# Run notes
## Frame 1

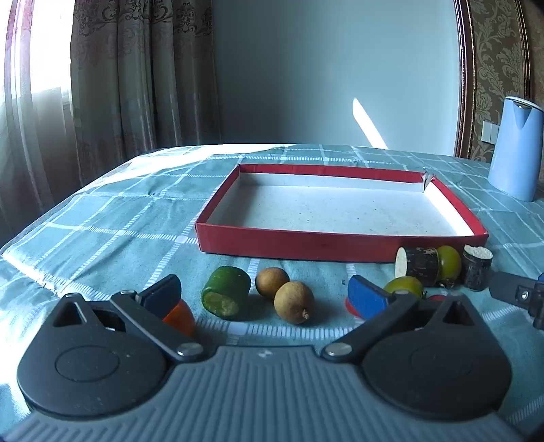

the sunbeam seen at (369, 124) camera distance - 104.9 centimetres
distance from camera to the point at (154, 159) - 61.2 centimetres
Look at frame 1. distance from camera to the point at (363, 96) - 100.2 centimetres
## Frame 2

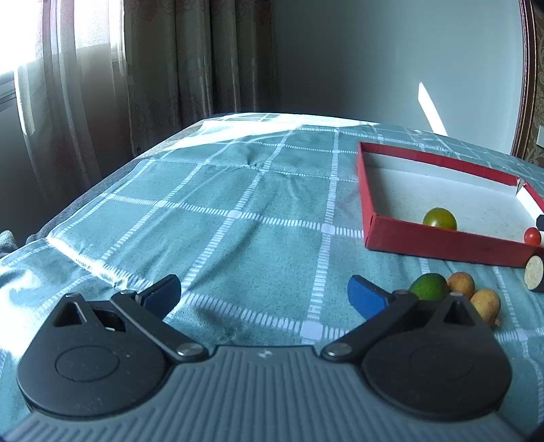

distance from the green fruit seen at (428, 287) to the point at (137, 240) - 23.6 centimetres
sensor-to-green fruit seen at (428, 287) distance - 13.1 centimetres
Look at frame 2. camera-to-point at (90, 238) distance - 21.5 centimetres
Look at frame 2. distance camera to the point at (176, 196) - 28.1 centimetres
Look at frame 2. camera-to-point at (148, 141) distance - 78.7 centimetres
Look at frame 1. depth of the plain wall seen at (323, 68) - 101.7 centimetres
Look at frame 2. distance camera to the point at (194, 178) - 31.7 centimetres
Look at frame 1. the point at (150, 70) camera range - 83.9 centimetres
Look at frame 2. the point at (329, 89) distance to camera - 109.7 centimetres
